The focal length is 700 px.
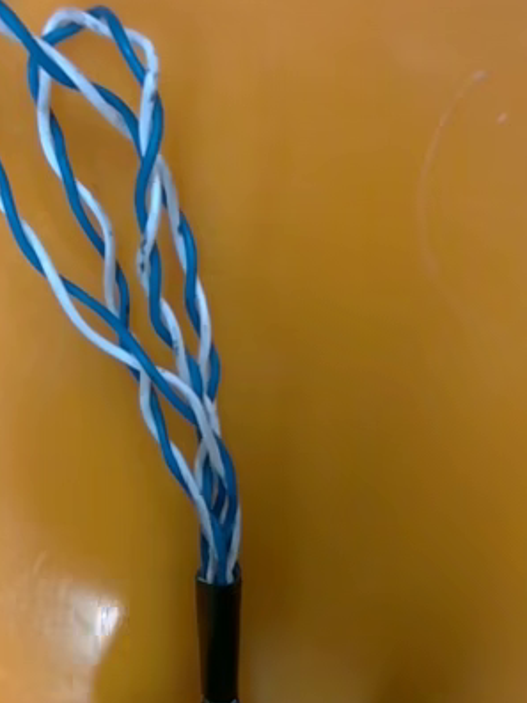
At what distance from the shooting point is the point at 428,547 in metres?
0.087

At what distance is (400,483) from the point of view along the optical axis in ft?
0.277

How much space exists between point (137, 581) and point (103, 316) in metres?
0.037

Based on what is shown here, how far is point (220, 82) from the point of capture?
0.243ft

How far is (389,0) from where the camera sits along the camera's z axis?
2.77 inches

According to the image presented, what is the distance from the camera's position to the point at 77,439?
0.288 feet

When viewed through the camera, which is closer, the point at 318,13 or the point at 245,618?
the point at 318,13

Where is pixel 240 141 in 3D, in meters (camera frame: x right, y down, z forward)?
(-0.002, -0.022, 0.076)

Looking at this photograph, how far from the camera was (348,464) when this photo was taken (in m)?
0.085

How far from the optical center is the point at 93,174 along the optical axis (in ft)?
0.255

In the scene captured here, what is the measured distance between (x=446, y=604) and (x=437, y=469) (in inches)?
0.77

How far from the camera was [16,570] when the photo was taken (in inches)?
3.73

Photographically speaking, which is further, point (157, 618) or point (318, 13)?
point (157, 618)

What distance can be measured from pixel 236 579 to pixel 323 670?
2.0 cm

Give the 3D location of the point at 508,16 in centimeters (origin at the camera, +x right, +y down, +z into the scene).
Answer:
(2.3, -3.2, 6.9)

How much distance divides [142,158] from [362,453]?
4.2cm

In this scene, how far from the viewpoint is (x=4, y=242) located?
8.1cm

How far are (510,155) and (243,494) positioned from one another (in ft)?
0.161

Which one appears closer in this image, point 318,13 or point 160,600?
point 318,13

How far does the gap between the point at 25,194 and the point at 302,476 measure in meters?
0.046

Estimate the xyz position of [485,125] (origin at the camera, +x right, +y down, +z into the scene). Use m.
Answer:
(0.022, -0.023, 0.072)
